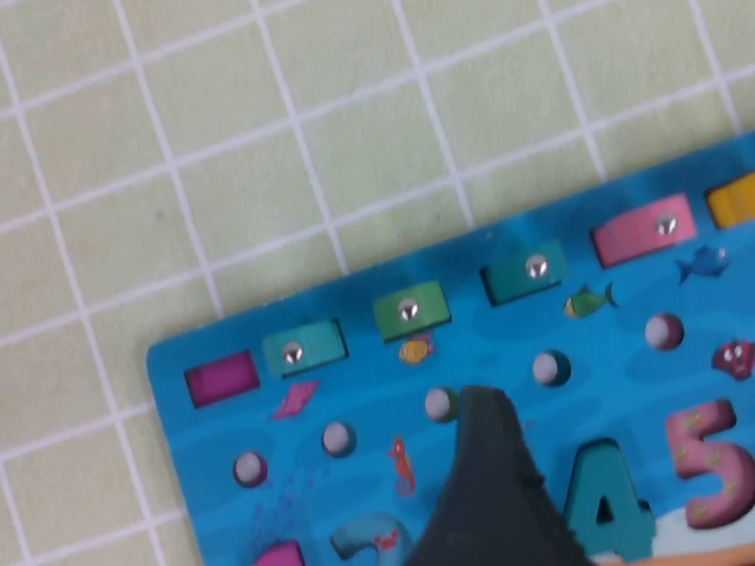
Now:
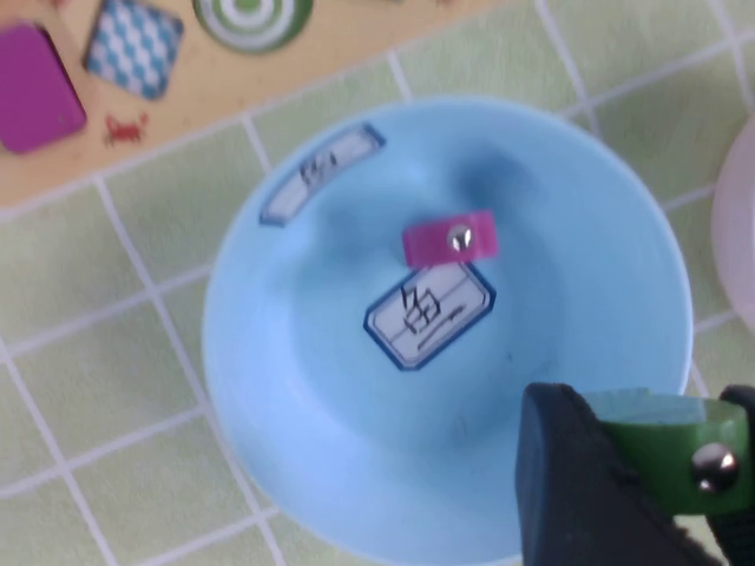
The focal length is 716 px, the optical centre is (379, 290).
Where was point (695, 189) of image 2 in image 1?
out of view
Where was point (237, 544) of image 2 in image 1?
out of view
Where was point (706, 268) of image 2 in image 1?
out of view
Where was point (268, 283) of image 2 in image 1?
out of view
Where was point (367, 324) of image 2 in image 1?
out of view
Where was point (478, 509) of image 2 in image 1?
out of view
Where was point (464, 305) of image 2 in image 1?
out of view
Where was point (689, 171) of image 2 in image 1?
out of view
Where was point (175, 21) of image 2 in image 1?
out of view
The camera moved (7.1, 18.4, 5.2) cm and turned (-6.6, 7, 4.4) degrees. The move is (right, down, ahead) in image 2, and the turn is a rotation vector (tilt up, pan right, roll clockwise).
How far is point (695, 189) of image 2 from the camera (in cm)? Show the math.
Same point in image 1: out of view, so can't triangulate
Depth by eye ≈ 22.1 cm
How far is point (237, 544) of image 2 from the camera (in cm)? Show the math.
Same point in image 1: out of view, so can't triangulate
Depth by eye ≈ 22.3 cm
